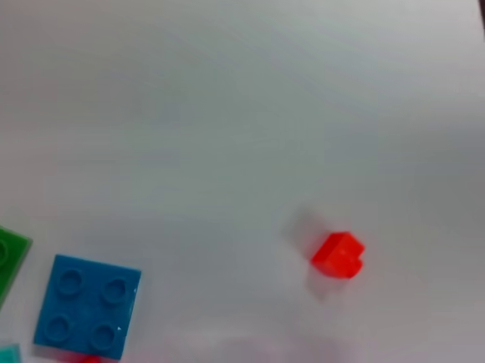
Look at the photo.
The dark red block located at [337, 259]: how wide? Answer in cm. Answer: The dark red block located at [337, 259]: about 1.7 centimetres.
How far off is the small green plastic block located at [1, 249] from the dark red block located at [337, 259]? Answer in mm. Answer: 122 millimetres
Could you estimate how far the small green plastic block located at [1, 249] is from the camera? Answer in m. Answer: Looks like 0.179 metres.
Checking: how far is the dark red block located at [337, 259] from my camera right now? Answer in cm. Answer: Its depth is about 19.3 centimetres.
